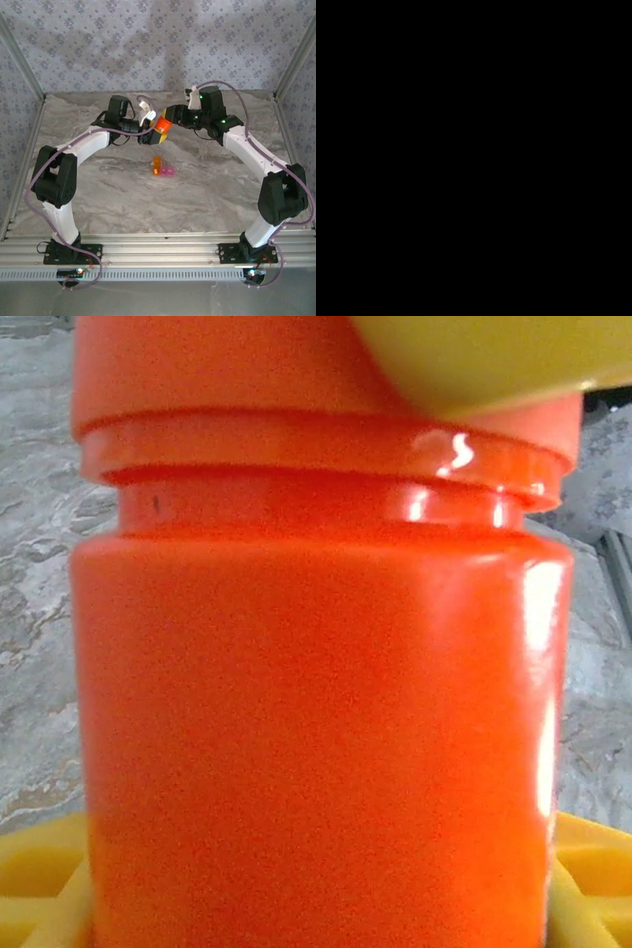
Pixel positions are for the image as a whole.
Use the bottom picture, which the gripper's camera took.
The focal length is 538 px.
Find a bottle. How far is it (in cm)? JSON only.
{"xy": [306, 703], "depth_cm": 4.6}
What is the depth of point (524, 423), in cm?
4.9
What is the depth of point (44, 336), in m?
0.538
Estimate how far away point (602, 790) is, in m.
0.378
